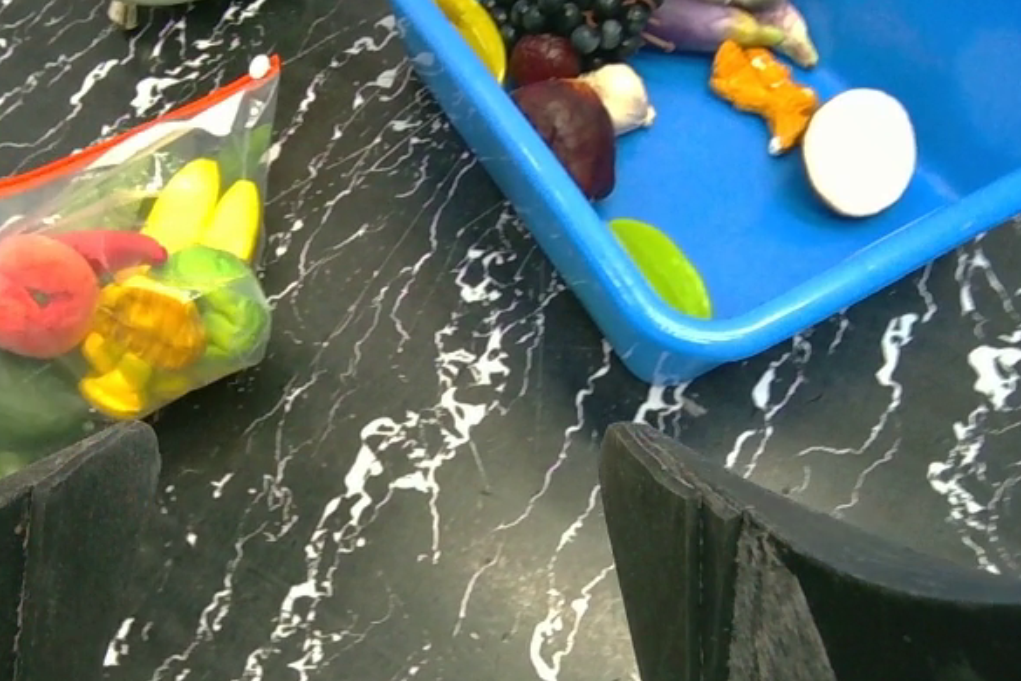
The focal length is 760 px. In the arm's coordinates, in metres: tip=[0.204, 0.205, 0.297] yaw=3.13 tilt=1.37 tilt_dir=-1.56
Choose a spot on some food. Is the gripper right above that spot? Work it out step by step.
Food: at (861, 133)
Where the gripper would land: (460, 634)
Error right in the picture: about 0.260 m
Error up in the picture: about 0.274 m
Picture right, in the arm's axes = (cos(yaw), sin(yaw)) = (cos(3.13), sin(3.13)) = (-1.000, 0.012)
Picture up, in the arm's axes = (-sin(yaw), cos(yaw)) = (-0.012, -1.000)
Move = error right * picture right + error up * picture up = 0.260 * (-1.000, 0.012) + 0.274 * (-0.012, -1.000) = (-0.263, -0.271) m
Goal = tip + move = (0.204, 0.205) + (-0.263, -0.271) = (-0.059, -0.066) m
Distance to move = sqrt((-0.263)^2 + (-0.271)^2) = 0.378 m
Lined up (within 0.02 m)? 0.378 >= 0.02, so no
